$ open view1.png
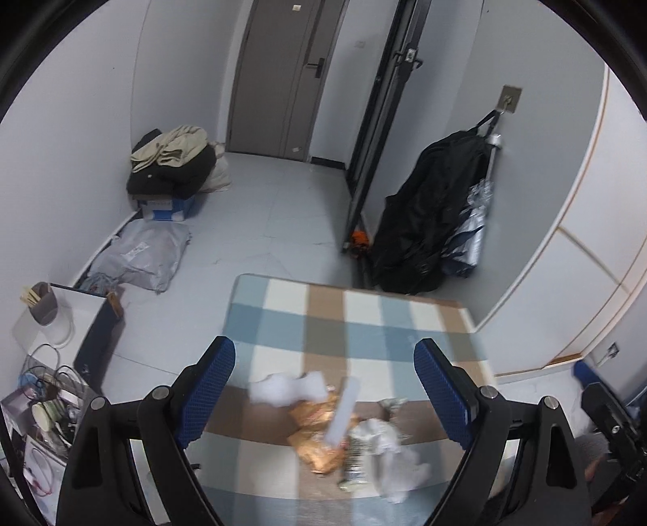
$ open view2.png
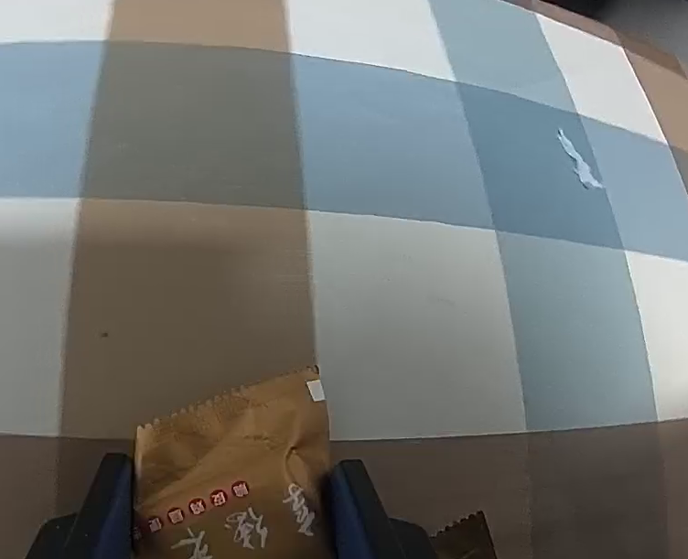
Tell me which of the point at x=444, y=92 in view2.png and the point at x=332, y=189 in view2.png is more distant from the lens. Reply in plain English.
The point at x=444, y=92 in view2.png is the farther one.
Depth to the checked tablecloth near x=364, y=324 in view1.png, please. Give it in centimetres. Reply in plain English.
Looks like 37.7 centimetres.
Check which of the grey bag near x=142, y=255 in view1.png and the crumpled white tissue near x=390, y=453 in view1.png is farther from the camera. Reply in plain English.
The grey bag is more distant.
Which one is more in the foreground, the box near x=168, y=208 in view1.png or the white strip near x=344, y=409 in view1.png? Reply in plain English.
The white strip is closer.
